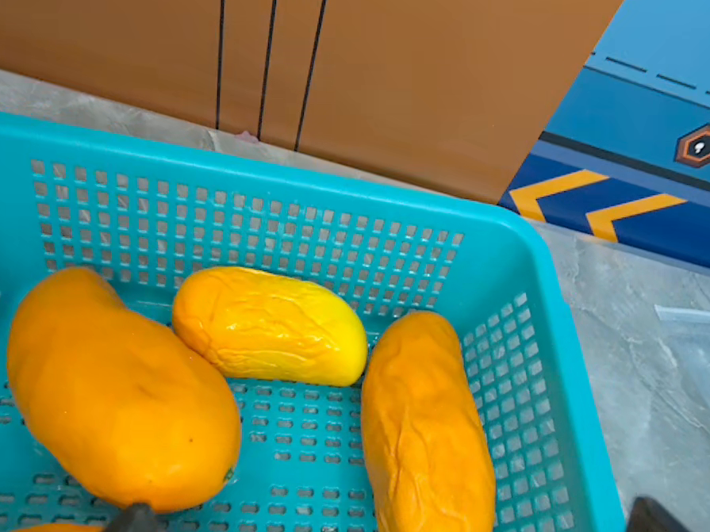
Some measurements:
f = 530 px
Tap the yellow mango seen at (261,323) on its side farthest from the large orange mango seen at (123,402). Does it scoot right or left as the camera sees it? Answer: left
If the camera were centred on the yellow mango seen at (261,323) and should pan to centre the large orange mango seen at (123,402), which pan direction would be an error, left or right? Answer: right
